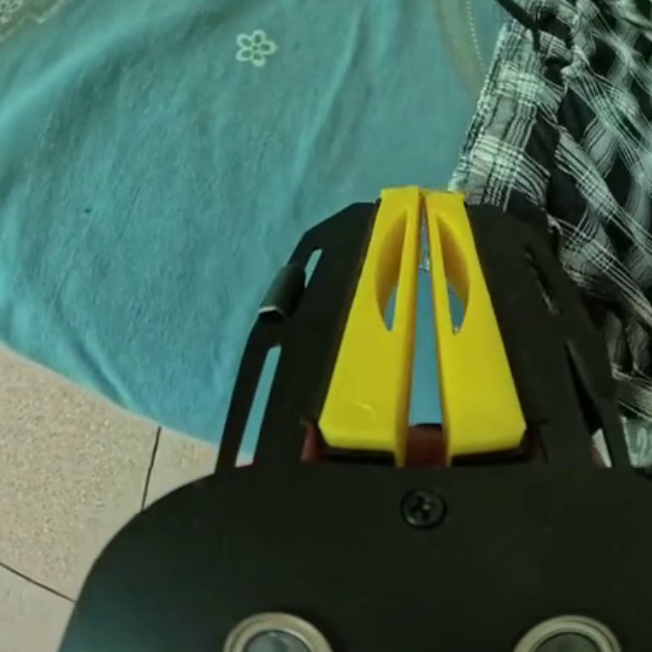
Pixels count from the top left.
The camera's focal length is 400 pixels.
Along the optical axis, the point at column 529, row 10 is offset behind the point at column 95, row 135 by 1.3 inches.
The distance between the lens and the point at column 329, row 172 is 7.6 inches.
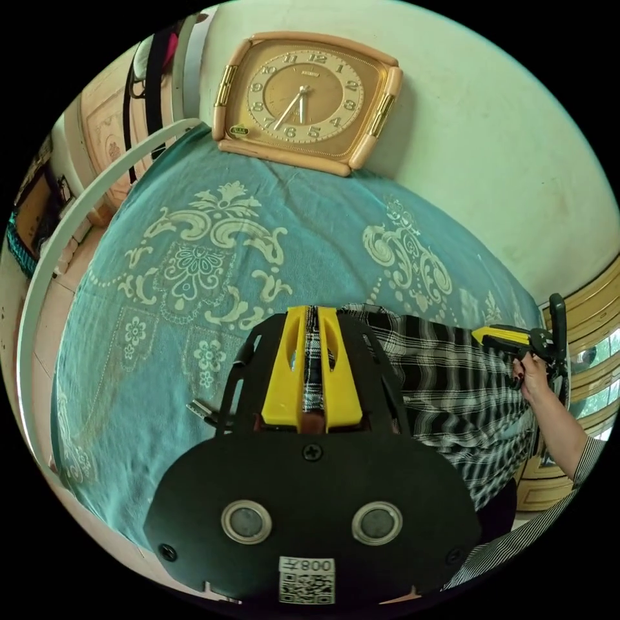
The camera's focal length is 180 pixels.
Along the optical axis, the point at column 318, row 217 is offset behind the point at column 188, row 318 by 3.8 inches.
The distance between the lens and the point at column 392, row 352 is 8.6 inches.
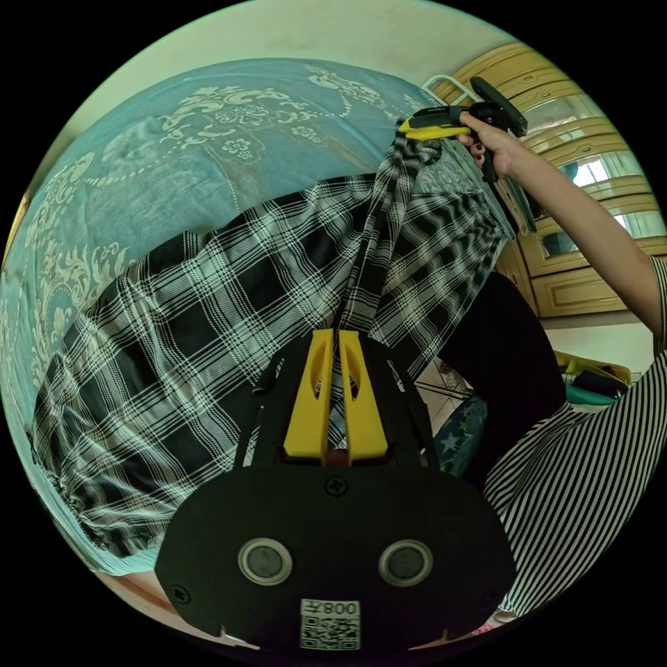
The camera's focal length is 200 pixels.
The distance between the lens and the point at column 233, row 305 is 5.8 inches.
